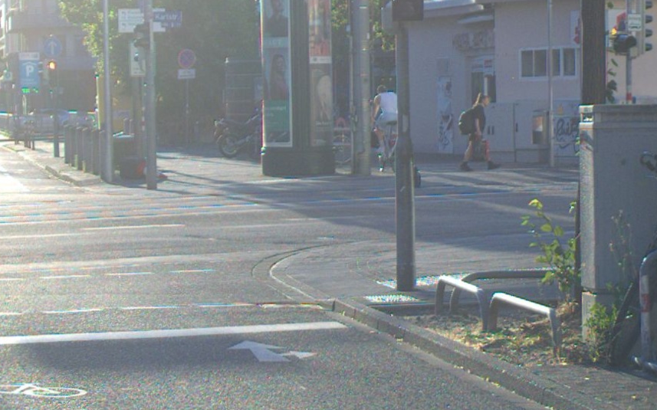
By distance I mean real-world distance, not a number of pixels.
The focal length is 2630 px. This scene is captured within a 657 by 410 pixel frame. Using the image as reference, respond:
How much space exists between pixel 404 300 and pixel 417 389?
586 centimetres

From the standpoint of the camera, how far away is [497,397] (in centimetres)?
1459

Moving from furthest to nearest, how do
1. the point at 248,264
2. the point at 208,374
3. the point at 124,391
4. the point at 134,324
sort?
the point at 248,264
the point at 134,324
the point at 208,374
the point at 124,391

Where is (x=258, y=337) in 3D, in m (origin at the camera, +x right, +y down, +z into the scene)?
(-0.48, 0.91, 18.22)

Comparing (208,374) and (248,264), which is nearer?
(208,374)

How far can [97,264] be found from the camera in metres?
26.2

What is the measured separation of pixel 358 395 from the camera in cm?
1454

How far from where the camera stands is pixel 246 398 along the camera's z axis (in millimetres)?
14331

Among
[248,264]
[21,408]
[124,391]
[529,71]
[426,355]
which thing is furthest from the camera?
[529,71]

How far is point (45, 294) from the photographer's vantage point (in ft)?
73.3

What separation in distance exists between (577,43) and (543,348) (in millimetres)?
41121

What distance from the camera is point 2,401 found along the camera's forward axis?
1418 centimetres

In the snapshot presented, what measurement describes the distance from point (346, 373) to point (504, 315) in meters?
3.96

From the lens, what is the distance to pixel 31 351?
16.9 m

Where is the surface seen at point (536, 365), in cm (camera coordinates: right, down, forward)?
(124, 95, 1572)

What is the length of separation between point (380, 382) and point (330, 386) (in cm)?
40

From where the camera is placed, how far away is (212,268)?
25.5 m

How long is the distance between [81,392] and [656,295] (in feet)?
10.6

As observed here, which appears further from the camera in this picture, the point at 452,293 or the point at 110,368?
the point at 452,293

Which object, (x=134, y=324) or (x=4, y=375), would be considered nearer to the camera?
(x=4, y=375)

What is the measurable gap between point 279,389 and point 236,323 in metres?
4.40

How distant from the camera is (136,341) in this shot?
17772mm

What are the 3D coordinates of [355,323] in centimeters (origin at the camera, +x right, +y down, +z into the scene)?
(20, 86, 1922)
